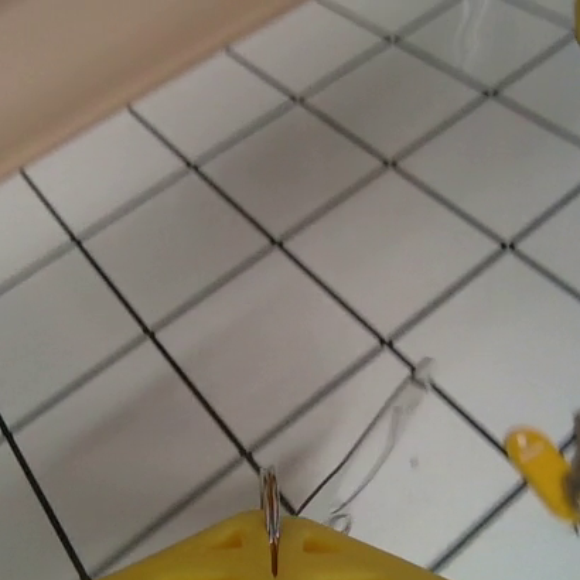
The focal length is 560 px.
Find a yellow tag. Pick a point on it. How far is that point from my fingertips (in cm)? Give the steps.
Where the fingertips would meet: pixel (271, 545), depth ≈ 9.4 cm
Yellow tag: pixel (531, 450), depth ≈ 27.3 cm
Forward = object depth - fingertip depth = 27.3 - 9.4 = 17.9 cm
Right of the fingertips ≈ 13.0 cm
Down from the fingertips ≈ 1.9 cm
Total distance = √(forward² + right² + down²) = √(17.9² + 13.0² + 1.9²) = 22.2 cm
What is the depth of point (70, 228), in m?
0.397
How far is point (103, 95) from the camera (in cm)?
46.0
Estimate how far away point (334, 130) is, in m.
0.408
